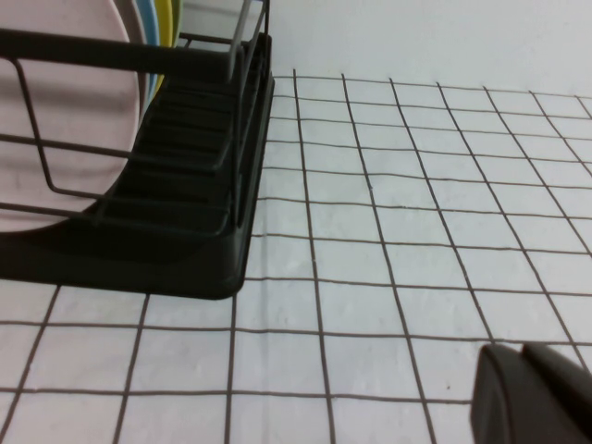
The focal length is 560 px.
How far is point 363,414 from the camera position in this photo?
0.298m

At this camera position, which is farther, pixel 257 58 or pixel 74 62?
pixel 257 58

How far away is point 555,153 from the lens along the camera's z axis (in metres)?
0.527

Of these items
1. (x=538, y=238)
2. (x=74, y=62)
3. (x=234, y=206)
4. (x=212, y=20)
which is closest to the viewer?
(x=74, y=62)

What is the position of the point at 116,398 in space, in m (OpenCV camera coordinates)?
(-0.088, 0.087, 0.289)

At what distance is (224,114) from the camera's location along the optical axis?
0.494m

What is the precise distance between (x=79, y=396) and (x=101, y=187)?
0.117 m

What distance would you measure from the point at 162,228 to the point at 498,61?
45.1cm

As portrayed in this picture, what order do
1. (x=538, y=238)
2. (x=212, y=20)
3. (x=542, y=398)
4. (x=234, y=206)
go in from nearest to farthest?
(x=542, y=398)
(x=234, y=206)
(x=538, y=238)
(x=212, y=20)

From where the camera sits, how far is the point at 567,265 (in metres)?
0.406

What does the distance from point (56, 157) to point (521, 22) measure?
47.6 centimetres

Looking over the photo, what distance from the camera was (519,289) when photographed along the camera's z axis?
0.382m

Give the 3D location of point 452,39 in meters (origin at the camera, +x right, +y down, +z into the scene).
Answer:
(0.169, -0.195, 0.581)

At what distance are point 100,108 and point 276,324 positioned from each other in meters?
0.159

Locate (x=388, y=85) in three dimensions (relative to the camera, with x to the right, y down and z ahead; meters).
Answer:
(0.105, -0.152, 0.594)

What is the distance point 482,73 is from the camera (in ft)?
2.001

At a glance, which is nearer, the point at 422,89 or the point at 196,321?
the point at 196,321

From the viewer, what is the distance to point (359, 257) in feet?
1.264

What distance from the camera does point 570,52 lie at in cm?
59.6

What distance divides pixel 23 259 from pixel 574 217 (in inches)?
15.88

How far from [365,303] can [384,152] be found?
0.183 m

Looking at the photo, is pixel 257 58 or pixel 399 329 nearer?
pixel 399 329

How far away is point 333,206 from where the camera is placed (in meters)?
0.424
